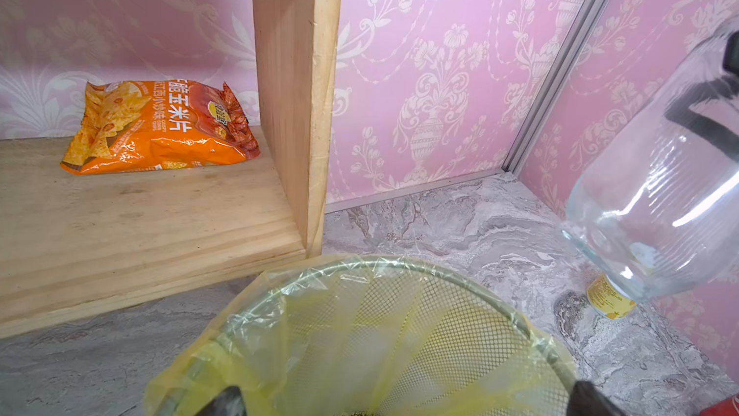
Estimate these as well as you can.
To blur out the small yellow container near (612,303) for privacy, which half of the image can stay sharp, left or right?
Left
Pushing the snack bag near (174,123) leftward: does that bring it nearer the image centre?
No
